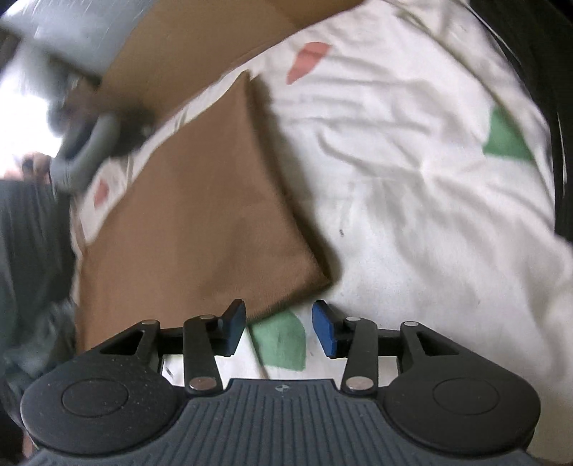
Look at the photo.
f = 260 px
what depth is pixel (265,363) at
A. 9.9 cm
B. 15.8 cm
B
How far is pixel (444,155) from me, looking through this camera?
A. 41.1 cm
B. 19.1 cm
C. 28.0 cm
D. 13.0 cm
D
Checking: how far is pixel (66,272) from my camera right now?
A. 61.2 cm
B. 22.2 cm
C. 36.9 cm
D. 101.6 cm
A
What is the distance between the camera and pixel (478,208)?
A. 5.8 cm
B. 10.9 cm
B
